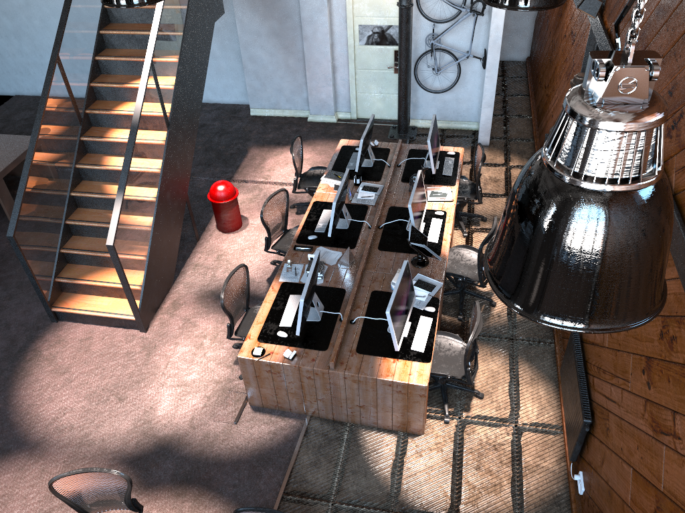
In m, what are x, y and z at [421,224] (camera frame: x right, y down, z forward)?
(0.88, -0.36, 6.62)

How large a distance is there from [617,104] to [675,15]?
309cm

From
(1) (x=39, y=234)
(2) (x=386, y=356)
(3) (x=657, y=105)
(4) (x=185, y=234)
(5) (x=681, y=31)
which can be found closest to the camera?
(3) (x=657, y=105)

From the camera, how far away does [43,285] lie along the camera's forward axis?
22.0 ft

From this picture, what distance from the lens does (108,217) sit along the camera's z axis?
699 centimetres

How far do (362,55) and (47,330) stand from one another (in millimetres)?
6316

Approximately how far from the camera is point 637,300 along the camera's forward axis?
4.40 feet

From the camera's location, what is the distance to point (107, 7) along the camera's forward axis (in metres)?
7.35

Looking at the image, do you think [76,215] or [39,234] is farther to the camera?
[76,215]

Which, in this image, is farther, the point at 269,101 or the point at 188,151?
the point at 269,101

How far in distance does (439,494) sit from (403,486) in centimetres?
31

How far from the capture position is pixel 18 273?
25.1 ft

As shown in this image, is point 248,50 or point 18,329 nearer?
point 18,329

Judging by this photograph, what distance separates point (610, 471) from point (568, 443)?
97 cm

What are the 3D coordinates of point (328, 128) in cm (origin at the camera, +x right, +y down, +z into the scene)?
(-24, -222, 1028)

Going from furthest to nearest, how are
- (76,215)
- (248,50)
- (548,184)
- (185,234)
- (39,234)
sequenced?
(248,50) → (185,234) → (76,215) → (39,234) → (548,184)

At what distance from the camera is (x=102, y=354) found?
6519 mm

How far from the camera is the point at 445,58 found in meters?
9.37

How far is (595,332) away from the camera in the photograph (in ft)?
4.46

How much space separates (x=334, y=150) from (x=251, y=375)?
506cm

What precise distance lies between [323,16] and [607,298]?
8937 mm

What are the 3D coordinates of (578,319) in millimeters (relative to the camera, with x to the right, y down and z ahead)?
(543, 145, 1362)

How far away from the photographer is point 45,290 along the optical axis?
22.1 ft
